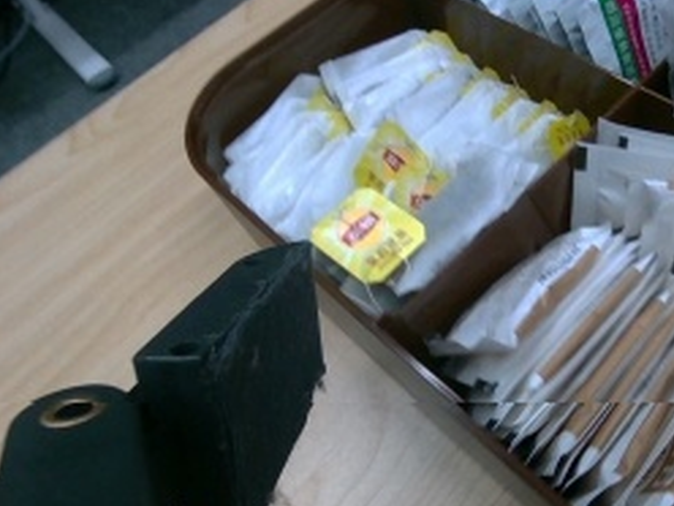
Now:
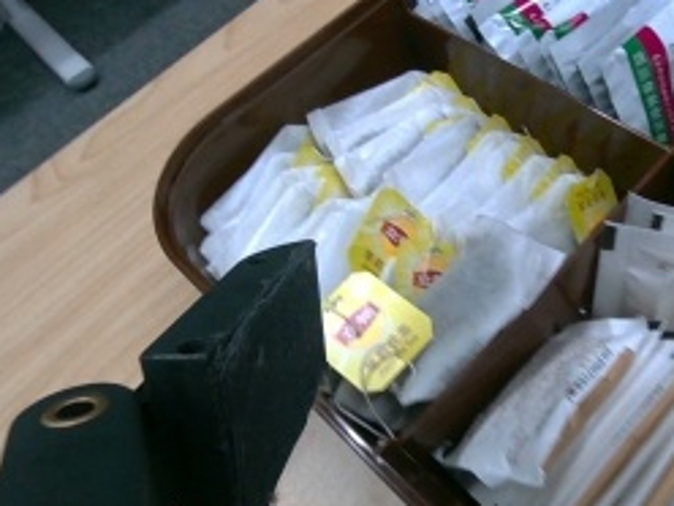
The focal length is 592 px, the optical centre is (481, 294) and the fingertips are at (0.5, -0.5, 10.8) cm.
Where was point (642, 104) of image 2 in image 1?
[614, 49]
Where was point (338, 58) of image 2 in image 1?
[347, 19]
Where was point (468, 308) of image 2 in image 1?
[456, 212]
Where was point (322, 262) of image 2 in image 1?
[330, 183]
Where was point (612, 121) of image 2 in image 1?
[588, 64]
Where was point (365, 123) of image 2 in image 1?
[371, 75]
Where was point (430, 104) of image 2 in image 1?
[429, 59]
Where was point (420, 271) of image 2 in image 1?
[417, 195]
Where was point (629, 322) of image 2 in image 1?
[597, 229]
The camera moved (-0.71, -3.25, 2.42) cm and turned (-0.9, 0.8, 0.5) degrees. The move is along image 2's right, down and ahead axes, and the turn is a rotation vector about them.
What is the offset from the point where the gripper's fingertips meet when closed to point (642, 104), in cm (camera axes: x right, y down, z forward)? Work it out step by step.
Same point in image 1: (614, 49)
Lens distortion: small
With the camera's turn undone = (614, 49) rotated by (0.9, -0.8, -0.5) degrees = (604, 38)
Disparity in y = 38 - 104 = -66 px
Pixels from centre = 38 - 294 = -256 px
Depth = (focal length · move down - pixels from centre · move ahead) / disparity = (592 · (-3.25) - (-256) · 2.42) / (-66) = (-1924 - (-619.52)) / (-66) = -1304.48 / (-66) = 19.8 cm
Right of the camera = (x - centre x) · depth / focal length = (642 - 481) · 19.8 / 592 = 5.4 cm
Down from the camera = (y - centre y) · depth / focal length = (104 - 294) · 19.8 / 592 = -6.4 cm
Offset = (right, down, depth) - fingertips = (5.4, -6.4, 19.8) - (0.5, -0.5, 10.8) = (4.9, -5.9, 9.0) cm
Would closing now pinch that exact spot? no
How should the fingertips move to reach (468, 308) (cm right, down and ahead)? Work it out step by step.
Same point in image 1: (456, 212)
Lens distortion: small
With the camera's turn undone = (456, 212) rotated by (0.9, -0.8, -0.5) degrees = (447, 203)
Disparity in y = 203 - 308 = -105 px
Pixels from centre = 203 - 294 = -91 px
Depth = (focal length · move down - pixels from centre · move ahead) / disparity = (592 · (-3.25) - (-91) · 2.42) / (-105) = (-1924 - (-220.22)) / (-105) = -1703.78 / (-105) = 16.2 cm
Right of the camera = (x - centre x) · depth / focal length = (468 - 481) · 16.2 / 592 = -0.4 cm
Down from the camera = (y - centre y) · depth / focal length = (308 - 294) · 16.2 / 592 = 0.4 cm
Offset = (right, down, depth) - fingertips = (-0.4, 0.4, 16.2) - (0.5, -0.5, 10.8) = (-0.9, 0.9, 5.4) cm
Would closing now pinch that exact spot? no
